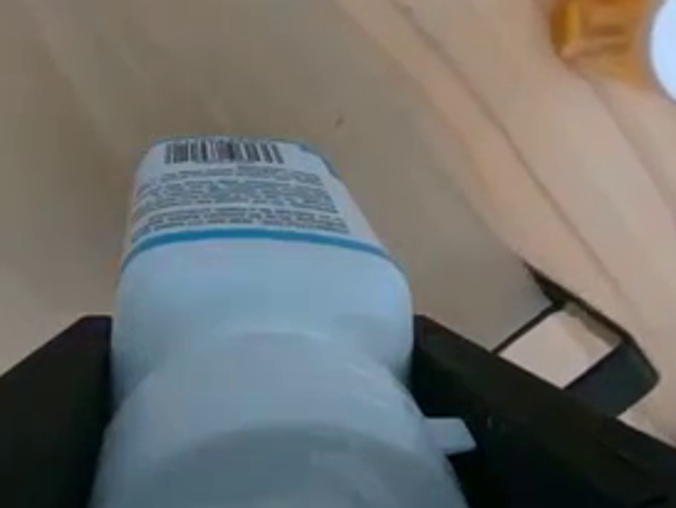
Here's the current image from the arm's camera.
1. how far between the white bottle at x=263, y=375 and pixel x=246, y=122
0.086 meters
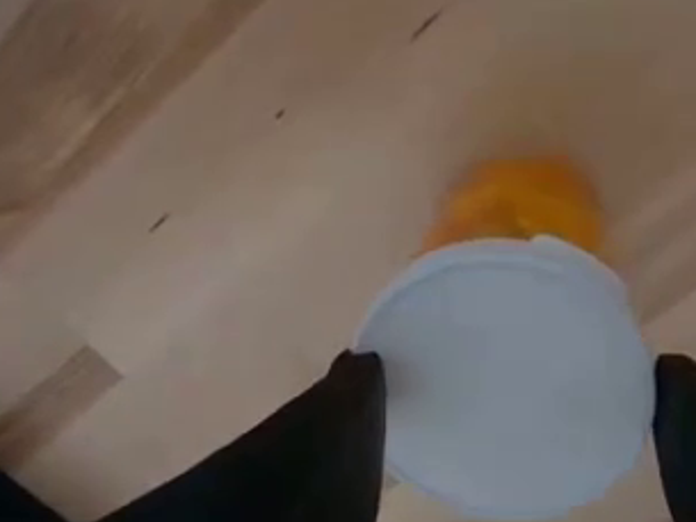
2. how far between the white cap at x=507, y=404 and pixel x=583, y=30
0.085 meters
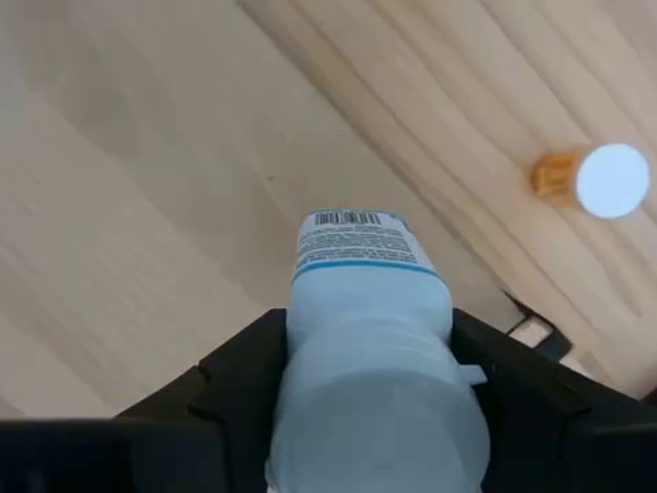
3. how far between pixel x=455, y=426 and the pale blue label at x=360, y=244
0.049 meters
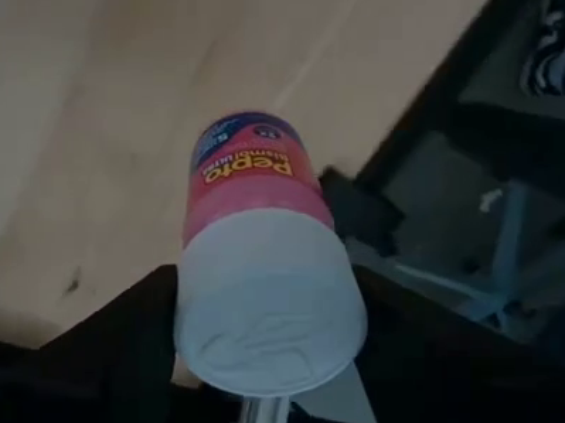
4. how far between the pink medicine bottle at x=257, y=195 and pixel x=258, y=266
0.018 meters
